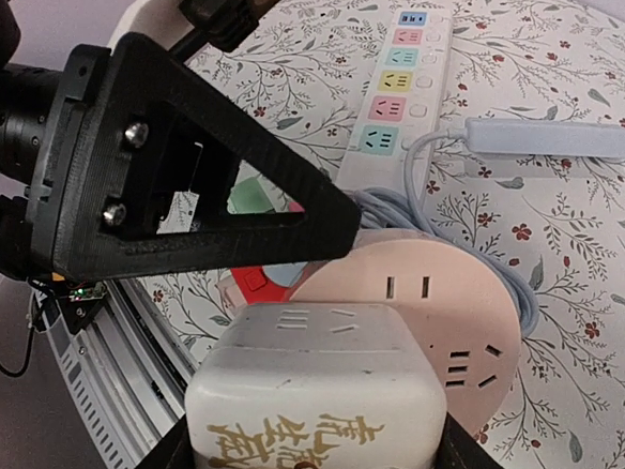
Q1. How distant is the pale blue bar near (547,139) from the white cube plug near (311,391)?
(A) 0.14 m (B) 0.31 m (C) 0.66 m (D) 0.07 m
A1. B

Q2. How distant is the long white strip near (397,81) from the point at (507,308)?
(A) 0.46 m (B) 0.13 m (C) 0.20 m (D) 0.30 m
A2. D

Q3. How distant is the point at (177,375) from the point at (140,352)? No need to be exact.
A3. 0.06 m.

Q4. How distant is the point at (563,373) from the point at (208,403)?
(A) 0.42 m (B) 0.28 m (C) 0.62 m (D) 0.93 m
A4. B

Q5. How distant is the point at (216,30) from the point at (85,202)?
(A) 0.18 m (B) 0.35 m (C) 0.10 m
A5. C

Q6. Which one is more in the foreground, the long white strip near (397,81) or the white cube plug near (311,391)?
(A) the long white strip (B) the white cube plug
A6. B

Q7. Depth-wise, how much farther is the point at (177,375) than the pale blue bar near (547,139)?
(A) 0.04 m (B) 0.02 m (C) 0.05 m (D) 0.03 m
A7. C

